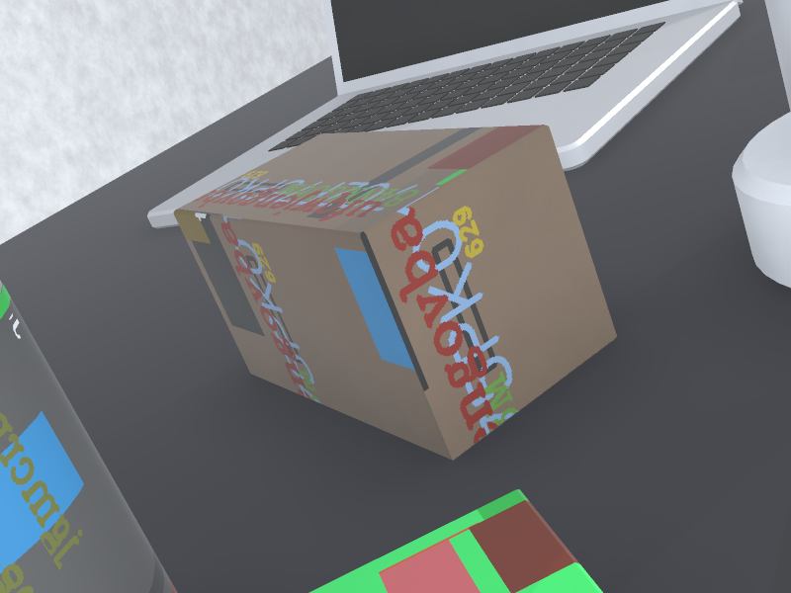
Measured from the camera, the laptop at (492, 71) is 67.9 cm away.
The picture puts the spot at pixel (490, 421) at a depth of 28.2 cm.
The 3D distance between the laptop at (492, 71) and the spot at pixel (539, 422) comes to 44.3 cm.
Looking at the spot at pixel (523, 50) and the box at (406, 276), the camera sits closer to the box at (406, 276).
